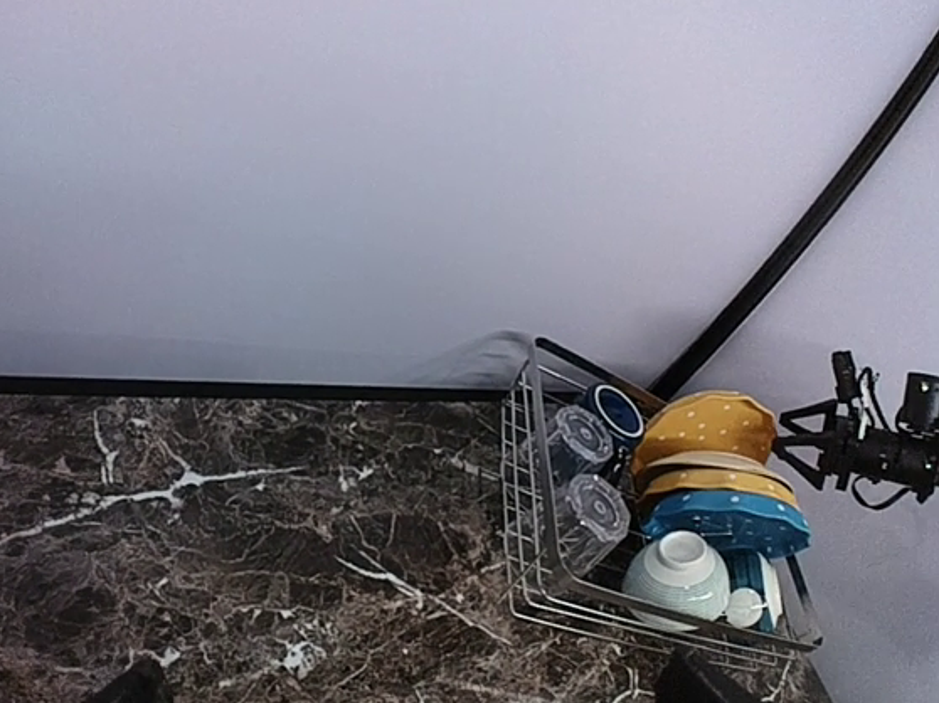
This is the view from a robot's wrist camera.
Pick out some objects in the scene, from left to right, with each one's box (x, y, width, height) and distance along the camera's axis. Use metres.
- metal wire dish rack: [501, 338, 320, 331], 0.437 m
- clear drinking glass: [547, 405, 69, 83], 0.515 m
- clear drinking glass: [555, 474, 74, 105], 0.447 m
- dark blue mug: [581, 383, 64, 68], 0.585 m
- white bowl: [623, 531, 107, 100], 0.469 m
- yellow bowl: [633, 392, 143, 82], 0.614 m
- yellow bowl: [634, 451, 159, 43], 0.553 m
- yellow bowl: [638, 468, 161, 47], 0.515 m
- blue bowl: [643, 491, 168, 69], 0.476 m

